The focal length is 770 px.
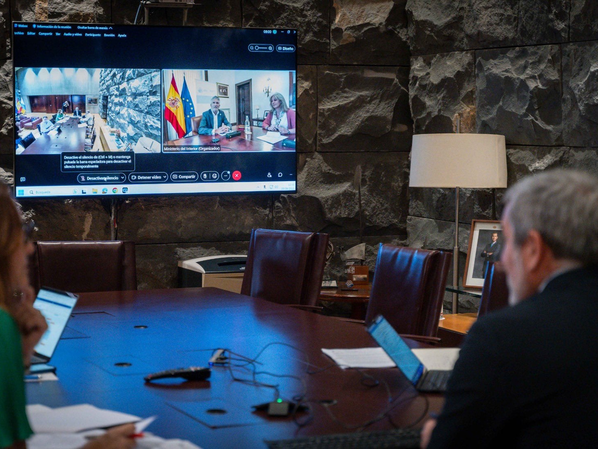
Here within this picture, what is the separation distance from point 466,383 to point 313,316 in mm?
1772

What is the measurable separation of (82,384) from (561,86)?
118 inches

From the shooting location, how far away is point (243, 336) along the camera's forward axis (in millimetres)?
2650

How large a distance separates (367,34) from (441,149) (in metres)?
1.33

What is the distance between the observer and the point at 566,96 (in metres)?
3.99

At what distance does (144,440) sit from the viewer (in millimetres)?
1574

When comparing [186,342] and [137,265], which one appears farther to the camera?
[137,265]

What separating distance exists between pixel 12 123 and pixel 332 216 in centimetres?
212

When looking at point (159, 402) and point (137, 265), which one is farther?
point (137, 265)

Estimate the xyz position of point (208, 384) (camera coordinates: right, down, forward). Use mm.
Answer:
(-241, 424, 2044)

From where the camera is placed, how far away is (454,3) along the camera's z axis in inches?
190

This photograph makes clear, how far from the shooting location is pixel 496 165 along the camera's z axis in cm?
425

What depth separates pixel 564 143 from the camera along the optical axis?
4.02 meters

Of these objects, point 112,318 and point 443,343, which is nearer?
point 112,318

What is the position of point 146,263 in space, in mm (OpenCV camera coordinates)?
(-981, 250, 4959)

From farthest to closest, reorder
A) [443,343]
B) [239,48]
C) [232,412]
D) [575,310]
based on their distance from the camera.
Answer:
1. [239,48]
2. [443,343]
3. [232,412]
4. [575,310]

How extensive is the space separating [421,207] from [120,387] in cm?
361

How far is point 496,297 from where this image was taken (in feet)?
9.18

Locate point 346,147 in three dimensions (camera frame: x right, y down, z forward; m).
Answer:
(0.32, -0.52, 5.29)

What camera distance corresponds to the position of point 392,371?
7.14ft

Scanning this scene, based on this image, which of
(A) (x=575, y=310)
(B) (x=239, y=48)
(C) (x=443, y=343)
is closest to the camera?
(A) (x=575, y=310)

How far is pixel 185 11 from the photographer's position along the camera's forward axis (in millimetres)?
4780

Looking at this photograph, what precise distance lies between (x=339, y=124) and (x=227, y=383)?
135 inches
